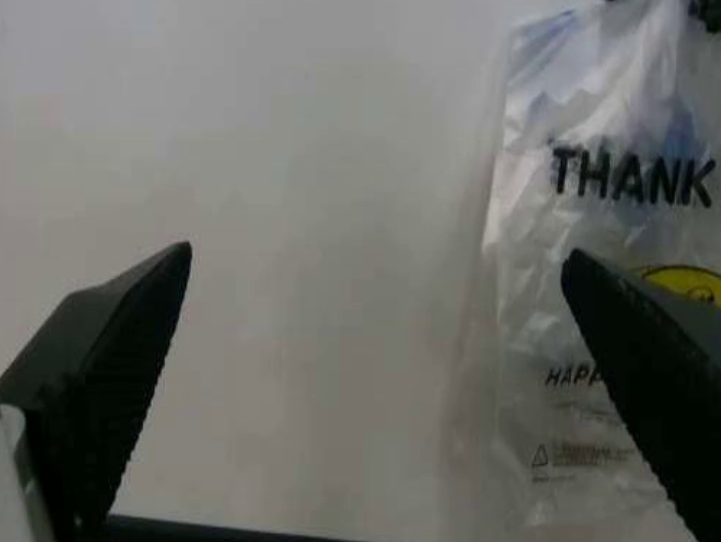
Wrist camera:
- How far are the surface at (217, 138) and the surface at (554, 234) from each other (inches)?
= 12.3
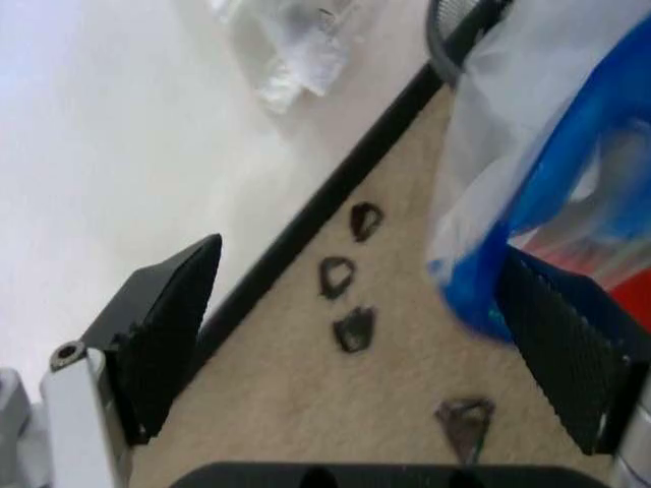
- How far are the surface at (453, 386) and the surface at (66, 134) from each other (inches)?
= 19.1
